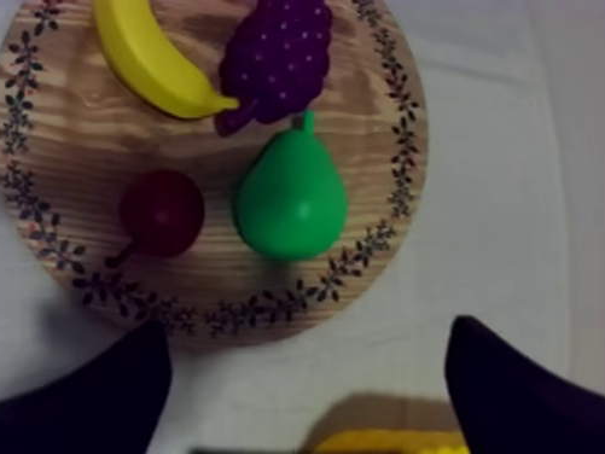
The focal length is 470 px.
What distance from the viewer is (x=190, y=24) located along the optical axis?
27.9 cm

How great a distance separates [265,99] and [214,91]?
0.03m

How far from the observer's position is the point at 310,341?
0.31 metres

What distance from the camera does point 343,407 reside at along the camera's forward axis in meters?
0.32

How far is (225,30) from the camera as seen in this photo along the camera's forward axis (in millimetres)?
289

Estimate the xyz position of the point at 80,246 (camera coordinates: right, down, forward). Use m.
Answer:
(-0.124, 0.011, 0.242)

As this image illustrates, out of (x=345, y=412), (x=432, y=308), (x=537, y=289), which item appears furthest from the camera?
(x=537, y=289)

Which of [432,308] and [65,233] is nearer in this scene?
[65,233]

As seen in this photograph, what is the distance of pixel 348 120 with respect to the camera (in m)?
0.32

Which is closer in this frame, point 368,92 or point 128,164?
point 128,164

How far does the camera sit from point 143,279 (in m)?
0.26

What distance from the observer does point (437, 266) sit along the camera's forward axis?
1.175ft

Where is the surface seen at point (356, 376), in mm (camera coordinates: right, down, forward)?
(38, 107, 325)

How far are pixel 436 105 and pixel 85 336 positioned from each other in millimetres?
308

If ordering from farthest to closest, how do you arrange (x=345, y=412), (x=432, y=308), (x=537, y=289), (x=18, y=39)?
(x=537, y=289)
(x=432, y=308)
(x=345, y=412)
(x=18, y=39)

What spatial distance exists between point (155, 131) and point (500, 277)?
307 mm

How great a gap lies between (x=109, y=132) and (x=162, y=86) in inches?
1.77

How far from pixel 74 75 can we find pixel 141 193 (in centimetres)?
9.3

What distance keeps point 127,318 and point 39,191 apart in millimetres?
87

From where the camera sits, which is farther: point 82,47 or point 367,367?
point 367,367

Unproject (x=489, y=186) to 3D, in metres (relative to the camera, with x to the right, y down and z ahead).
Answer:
(0.162, -0.035, 0.385)

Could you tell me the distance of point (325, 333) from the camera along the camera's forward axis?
314 millimetres

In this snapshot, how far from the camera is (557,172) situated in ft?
1.41
